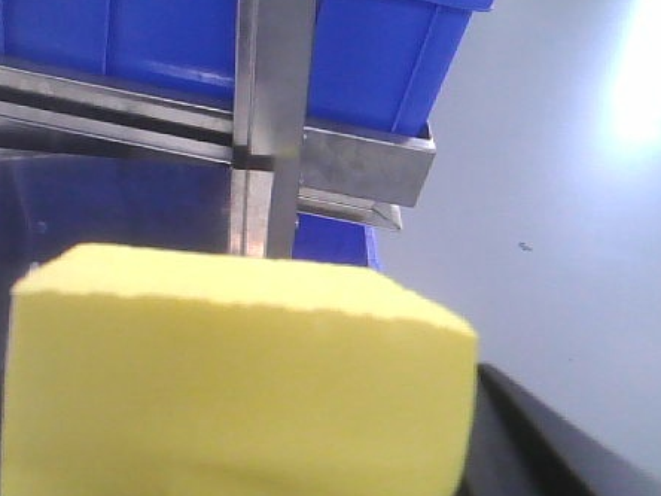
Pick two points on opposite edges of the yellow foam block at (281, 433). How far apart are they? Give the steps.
Real size ≈ 5.2 cm
Edges: (4, 418), (468, 444)
Size in pixels = sqrt((468 - 4)^2 + (444 - 418)^2) = 465 px
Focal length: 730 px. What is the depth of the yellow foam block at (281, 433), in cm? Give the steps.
Distance = focal length * real size / size in pixels = 730 * 5.2 / 465 = 8.2 cm
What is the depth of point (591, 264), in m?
2.032
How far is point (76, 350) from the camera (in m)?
0.079
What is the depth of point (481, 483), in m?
0.085
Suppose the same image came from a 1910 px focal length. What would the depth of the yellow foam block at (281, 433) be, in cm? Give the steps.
Distance = focal length * real size / size in pixels = 1910 * 5.2 / 465 = 21.4 cm
